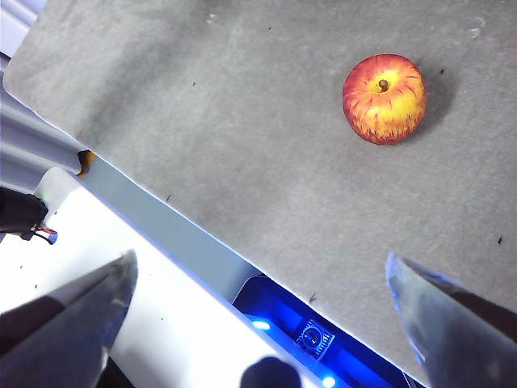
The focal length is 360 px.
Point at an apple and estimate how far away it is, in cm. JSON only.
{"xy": [385, 99], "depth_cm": 29.7}
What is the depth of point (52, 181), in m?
0.556
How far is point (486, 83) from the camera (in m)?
0.329
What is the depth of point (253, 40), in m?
0.466
